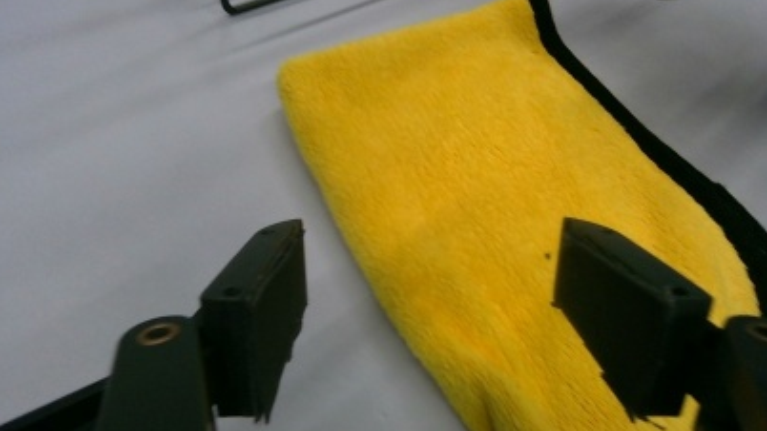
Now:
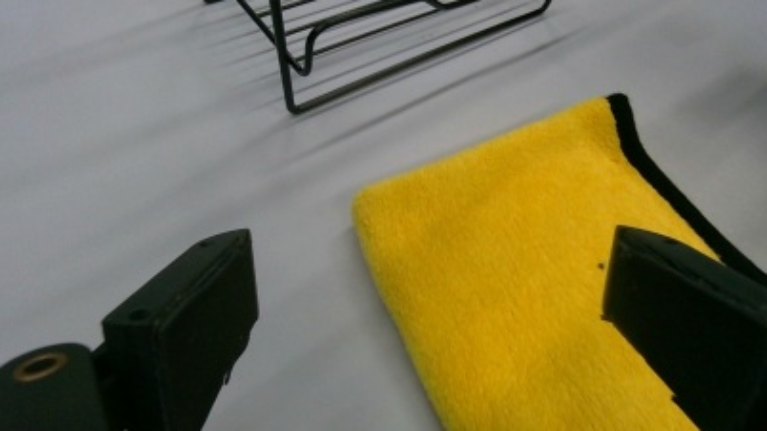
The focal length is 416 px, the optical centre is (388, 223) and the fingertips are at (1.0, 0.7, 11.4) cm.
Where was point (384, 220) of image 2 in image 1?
[304, 86]
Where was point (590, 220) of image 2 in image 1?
[506, 96]
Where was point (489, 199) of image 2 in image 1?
[408, 74]
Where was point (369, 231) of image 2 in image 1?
[290, 96]
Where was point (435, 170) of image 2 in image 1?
[355, 45]
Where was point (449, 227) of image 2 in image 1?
[368, 96]
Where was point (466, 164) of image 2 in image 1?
[386, 42]
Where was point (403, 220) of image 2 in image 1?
[323, 87]
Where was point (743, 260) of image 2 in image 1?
[650, 137]
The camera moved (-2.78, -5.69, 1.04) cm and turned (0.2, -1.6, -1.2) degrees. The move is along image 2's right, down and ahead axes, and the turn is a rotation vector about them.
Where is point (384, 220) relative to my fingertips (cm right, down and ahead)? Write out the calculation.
Match in image 1: (304, 86)
Lens distortion: small
Corrected for the turn = (304, 86) rotated by (-0.2, 1.6, 1.2) degrees = (319, 87)
Parallax in y = 87 - 220 = -133 px
Pixels from centre = 87 - 223 = -136 px
Depth = (focal length * move down - pixels from centre * move ahead) / parallax = (416 * (-5.69) - (-136) * 1.04) / (-133) = (-2367.04 - (-141.44)) / (-133) = -2225.6 / (-133) = 16.7 cm
Right of the camera = (x - centre x) * depth / focal length = (384 - 388) * 16.7 / 416 = -0.2 cm
Down from the camera = (y - centre y) * depth / focal length = (220 - 223) * 16.7 / 416 = -0.1 cm
Offset = (right, down, depth) - fingertips = (-0.2, -0.1, 16.7) - (1.0, 0.7, 11.4) = (-1.2, -0.8, 5.3) cm
Between the fingers? no
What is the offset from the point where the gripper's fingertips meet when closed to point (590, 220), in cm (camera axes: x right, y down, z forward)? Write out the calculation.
Match in image 1: (506, 96)
Lens distortion: small
Corrected for the turn = (506, 96) rotated by (-0.2, 1.6, 1.2) degrees = (521, 99)
Parallax in y = 99 - 220 = -121 px
Pixels from centre = 99 - 223 = -124 px
Depth = (focal length * move down - pixels from centre * move ahead) / parallax = (416 * (-5.69) - (-124) * 1.04) / (-121) = (-2367.04 - (-128.96)) / (-121) = -2238.08 / (-121) = 18.5 cm
Right of the camera = (x - centre x) * depth / focal length = (590 - 388) * 18.5 / 416 = 9.0 cm
Down from the camera = (y - centre y) * depth / focal length = (220 - 223) * 18.5 / 416 = -0.1 cm
Offset = (right, down, depth) - fingertips = (9.0, -0.1, 18.5) - (1.0, 0.7, 11.4) = (8.0, -0.8, 7.1) cm
Between the fingers? no
